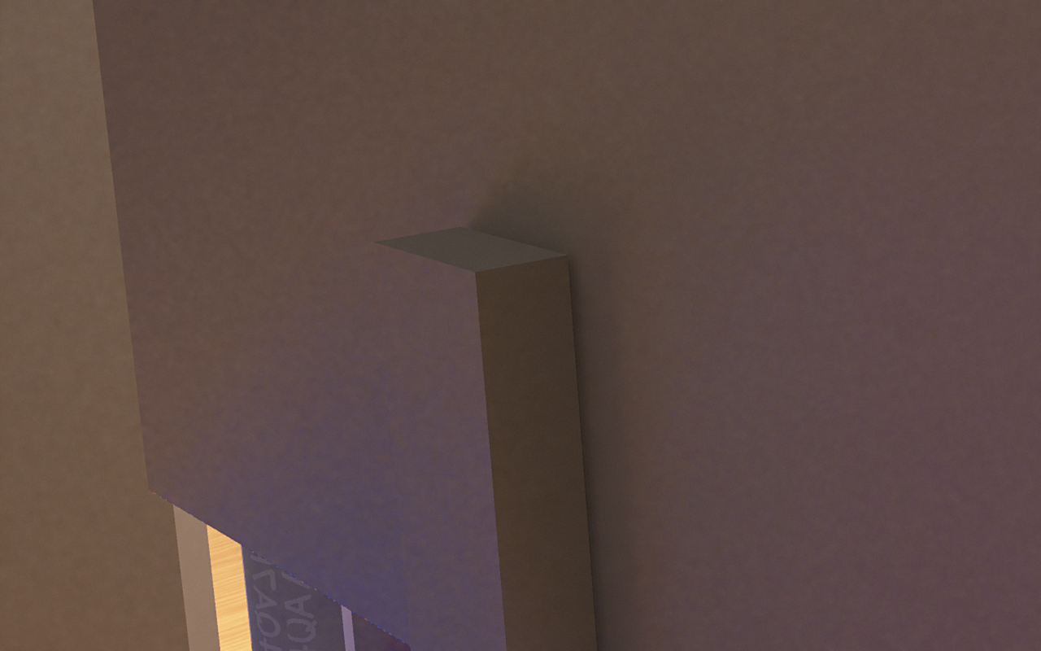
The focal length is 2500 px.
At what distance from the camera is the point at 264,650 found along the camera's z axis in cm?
100.7

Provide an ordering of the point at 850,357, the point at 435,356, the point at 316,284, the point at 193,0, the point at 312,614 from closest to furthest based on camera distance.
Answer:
the point at 850,357 → the point at 435,356 → the point at 316,284 → the point at 193,0 → the point at 312,614

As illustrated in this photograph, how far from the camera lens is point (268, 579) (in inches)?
39.16

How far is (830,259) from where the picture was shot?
0.503 meters

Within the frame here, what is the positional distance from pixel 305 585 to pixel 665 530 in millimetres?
427

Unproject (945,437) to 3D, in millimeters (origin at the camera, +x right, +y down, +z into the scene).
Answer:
(81, 21, 480)

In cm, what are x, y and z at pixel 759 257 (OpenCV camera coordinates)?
(5.0, -1.4, 52.6)

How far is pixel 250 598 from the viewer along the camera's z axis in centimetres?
101.0

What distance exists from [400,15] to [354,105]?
4.3cm

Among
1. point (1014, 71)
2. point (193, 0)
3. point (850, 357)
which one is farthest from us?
point (193, 0)

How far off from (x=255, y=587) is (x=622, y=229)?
1.529ft

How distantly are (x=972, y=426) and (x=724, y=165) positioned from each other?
0.090m

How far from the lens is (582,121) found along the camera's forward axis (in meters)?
0.581

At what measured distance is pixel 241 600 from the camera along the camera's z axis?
10.408ft

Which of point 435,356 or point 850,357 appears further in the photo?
point 435,356

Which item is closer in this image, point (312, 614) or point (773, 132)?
point (773, 132)

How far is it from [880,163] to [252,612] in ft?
1.891

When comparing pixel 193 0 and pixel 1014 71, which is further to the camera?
pixel 193 0

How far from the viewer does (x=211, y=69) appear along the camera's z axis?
78.0 centimetres

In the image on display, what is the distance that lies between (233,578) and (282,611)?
7.521ft

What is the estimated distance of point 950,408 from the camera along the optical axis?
0.477 metres

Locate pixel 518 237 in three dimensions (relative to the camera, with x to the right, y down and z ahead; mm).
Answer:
(-1, -22, 619)

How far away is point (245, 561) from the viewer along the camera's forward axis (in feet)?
3.310
